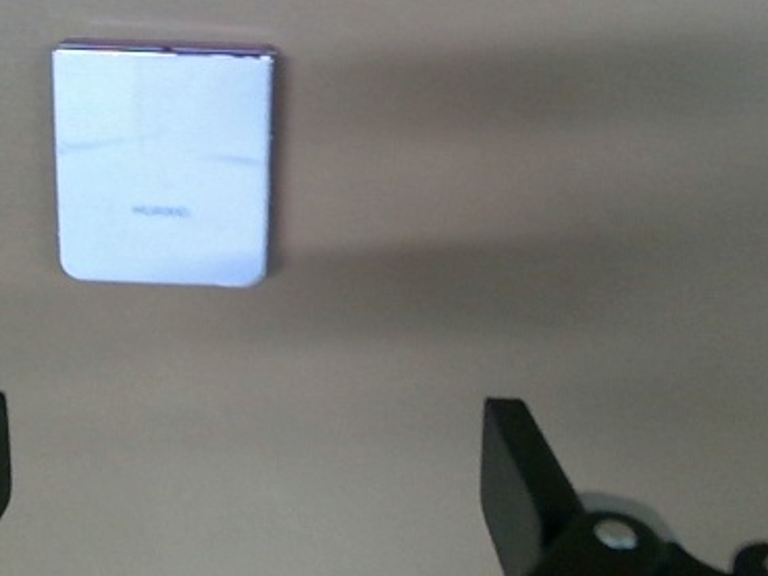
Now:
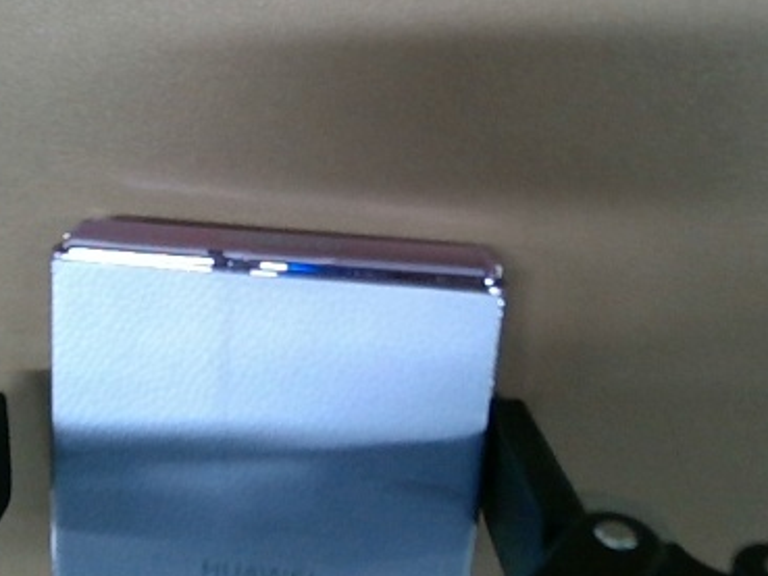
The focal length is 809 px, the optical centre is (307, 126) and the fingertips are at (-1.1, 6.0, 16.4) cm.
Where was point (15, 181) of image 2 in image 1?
[29, 24]
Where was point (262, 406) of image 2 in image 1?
[158, 123]
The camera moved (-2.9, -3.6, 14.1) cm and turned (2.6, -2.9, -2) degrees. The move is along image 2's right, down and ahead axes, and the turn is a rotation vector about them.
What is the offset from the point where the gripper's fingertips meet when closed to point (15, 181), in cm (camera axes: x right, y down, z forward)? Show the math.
In image 1: (29, 24)
Lens distortion: small
Corrected for the turn = (29, 24) rotated by (-2.6, 2.9, 2) degrees = (78, 54)
Disparity in y = 54 − 181 = -127 px
Pixels from centre = 54 − 126 = -72 px
Depth = (focal length × move down − pixels from centre × move ahead) ÷ disparity = (809 × (-3.6) − (-72) × 14.1) ÷ (-127) = (-2912.4 − (-1015.2)) ÷ (-127) = -1897.2 ÷ (-127) = 14.9 cm
Right of the camera = (x − centre x) × depth ÷ focal length = (15 − 307) × 14.9 ÷ 809 = -5.4 cm
Down from the camera = (y − centre y) × depth ÷ focal length = (181 − 126) × 14.9 ÷ 809 = 1.0 cm
From the fingertips = (right, down, depth) − fingertips = (-5.4, 1.0, 14.9) − (-1.1, 6.0, 16.4) = (-4.3, -5.0, -1.5) cm
Is that point where the fingertips would close? no
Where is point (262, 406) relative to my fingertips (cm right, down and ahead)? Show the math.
In image 1: (158, 123)
Lens distortion: small
Corrected for the turn = (158, 123) rotated by (-2.6, 2.9, 2) degrees = (199, 155)
Disparity in y = 155 − 406 = -251 px
Pixels from centre = 155 − 126 = 29 px
Depth = (focal length × move down − pixels from centre × move ahead) ÷ disparity = (809 × (-3.6) − 29 × 14.1) ÷ (-251) = (-2912.4 − 408.9) ÷ (-251) = -3321.3 ÷ (-251) = 13.2 cm
Right of the camera = (x − centre x) × depth ÷ focal length = (262 − 307) × 13.2 ÷ 809 = -0.7 cm
Down from the camera = (y − centre y) × depth ÷ focal length = (406 − 126) × 13.2 ÷ 809 = 4.6 cm
From the fingertips = (right, down, depth) − fingertips = (-0.7, 4.6, 13.2) − (-1.1, 6.0, 16.4) = (0.4, -1.4, -3.2) cm
Is that point where the fingertips would close? maybe
